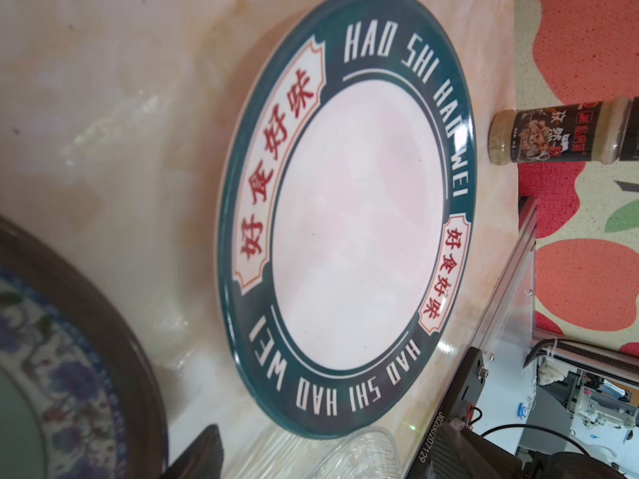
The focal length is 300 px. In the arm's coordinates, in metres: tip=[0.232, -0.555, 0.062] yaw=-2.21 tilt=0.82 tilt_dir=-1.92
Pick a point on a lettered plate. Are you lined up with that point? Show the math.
Lettered plate: at (346, 213)
Spot straight below the gripper: (281, 398)
Offset right in the picture ~ 0.047 m
Offset up in the picture ~ 0.060 m
Picture right, in the arm's axes = (cos(yaw), sin(yaw)) = (cos(-2.21), sin(-2.21)) = (-0.597, -0.803)
Picture up, in the arm's axes = (-sin(yaw), cos(yaw)) = (0.803, -0.597)
Move = offset right * picture right + offset up * picture up = 0.047 * (-0.597, -0.803) + 0.060 * (0.803, -0.597) = (0.020, -0.074) m
Target = tip + move = (0.232, -0.555) + (0.020, -0.074) = (0.252, -0.629) m
Length of the move = sqrt(0.020**2 + (-0.074)**2) = 0.077 m
Lined up (within 0.02 m)? 0.077 >= 0.02, so no
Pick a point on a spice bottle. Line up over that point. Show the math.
Spice bottle: at (623, 129)
Spot straight below the gripper: (281, 398)
Offset right in the picture ~ 0.223 m
Offset up in the picture ~ 0.102 m
Picture right, in the arm's axes = (cos(yaw), sin(yaw)) = (cos(-2.21), sin(-2.21)) = (-0.597, -0.803)
Picture up, in the arm's axes = (-sin(yaw), cos(yaw)) = (0.803, -0.597)
Move = offset right * picture right + offset up * picture up = 0.223 * (-0.597, -0.803) + 0.102 * (0.803, -0.597) = (-0.051, -0.240) m
Target = tip + move = (0.232, -0.555) + (-0.051, -0.240) = (0.181, -0.795) m
Length of the move = sqrt((-0.051)**2 + (-0.240)**2) = 0.245 m
Lined up already (within 0.02 m)? 0.245 >= 0.02, so no
